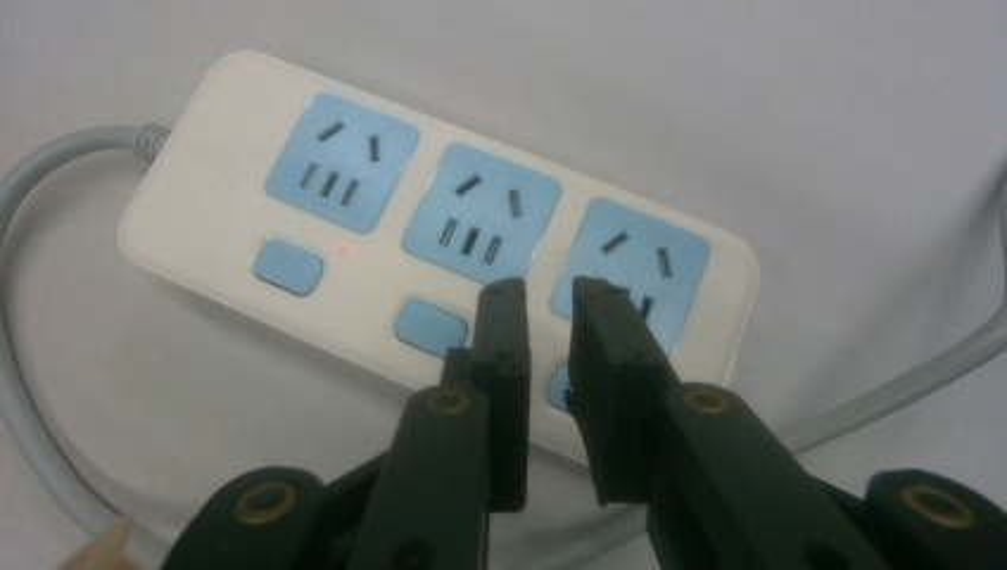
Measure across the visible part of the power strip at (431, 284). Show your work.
Actual size ≈ 6.8 cm
Endpoints: (394, 378), (490, 140)
Size in pixels = √((490 − 394)² + (378 − 140)²) = 257 px
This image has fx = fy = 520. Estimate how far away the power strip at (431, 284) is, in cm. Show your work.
Depth = focal length × actual size / size in pixels = 520 × 6.8 / 257 = 13.8 cm
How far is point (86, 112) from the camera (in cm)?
17.7
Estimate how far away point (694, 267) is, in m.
0.13
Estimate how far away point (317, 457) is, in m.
0.15
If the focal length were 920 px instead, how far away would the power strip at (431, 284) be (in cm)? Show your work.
Depth = focal length × actual size / size in pixels = 920 × 6.8 / 257 = 24.3 cm
